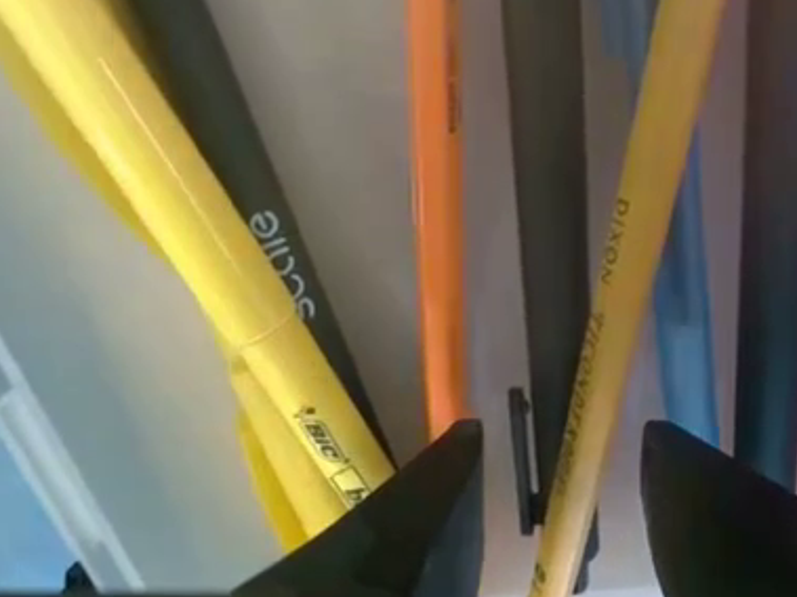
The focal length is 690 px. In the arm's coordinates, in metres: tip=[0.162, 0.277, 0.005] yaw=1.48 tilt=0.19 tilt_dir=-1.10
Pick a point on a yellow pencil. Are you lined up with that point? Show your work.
Yellow pencil: pixel (617, 314)
Where the gripper would land: (563, 451)
Offset right in the picture ≈ 0.007 m
Offset up in the picture ≈ 0.028 m
Picture right, in the arm's axes = (cos(yaw), sin(yaw)) = (cos(1.48), sin(1.48)) = (0.091, 0.996)
Picture up, in the arm's axes = (-sin(yaw), cos(yaw)) = (-0.996, 0.091)
Move = offset right × picture right + offset up × picture up = 0.007 × (0.091, 0.996) + 0.028 × (-0.996, 0.091) = (-0.027, 0.010) m
Target = tip + move = (0.162, 0.277) + (-0.027, 0.010) = (0.135, 0.287) m
Length of the move = √((-0.027)² + 0.010²) = 0.029 m
Lined up (within 0.02 m)? 0.029 ≥ 0.02, so no
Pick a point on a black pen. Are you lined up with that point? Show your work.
Black pen: pixel (541, 209)
Where the gripper would land: (563, 451)
Offset right in the picture ≈ -0.005 m
Offset up in the picture ≈ 0.039 m
Picture right, in the arm's axes = (cos(yaw), sin(yaw)) = (cos(1.48), sin(1.48)) = (0.091, 0.996)
Picture up, in the arm's axes = (-sin(yaw), cos(yaw)) = (-0.996, 0.091)
Move = offset right × picture right + offset up × picture up = -0.005 × (0.091, 0.996) + 0.039 × (-0.996, 0.091) = (-0.039, -0.001) m
Target = tip + move = (0.162, 0.277) + (-0.039, -0.001) = (0.123, 0.276) m
Length of the move = √((-0.039)² + (-0.001)²) = 0.039 m
Lined up (within 0.02 m)? 0.039 ≥ 0.02, so no
